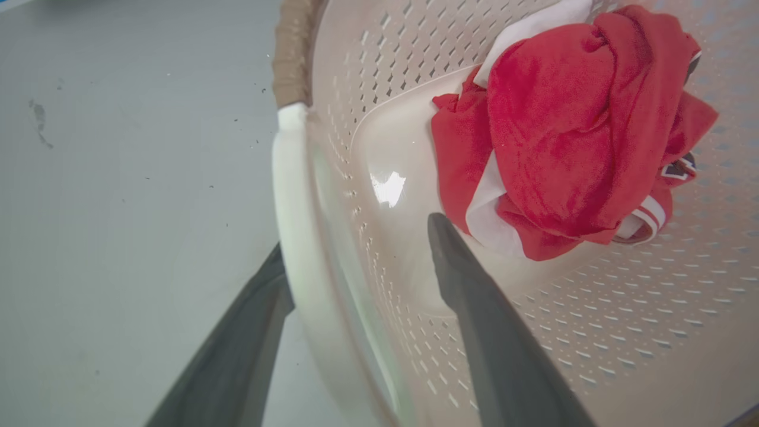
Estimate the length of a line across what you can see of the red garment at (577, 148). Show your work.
Real size ~ 15.2 cm
Edges: (542, 33), (607, 243)
Size in the image = sqrt((607 - 542)**2 + (243 - 33)**2) = 220 px
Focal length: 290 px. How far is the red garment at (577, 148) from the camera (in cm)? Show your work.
Distance = focal length * real size / size in the image = 290 * 15.2 / 220 = 20.0 cm
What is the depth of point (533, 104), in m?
0.19
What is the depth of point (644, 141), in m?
0.17
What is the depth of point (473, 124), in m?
0.22
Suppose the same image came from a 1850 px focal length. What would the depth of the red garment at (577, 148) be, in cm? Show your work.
Distance = focal length * real size / size in the image = 1850 * 15.2 / 220 = 127.8 cm
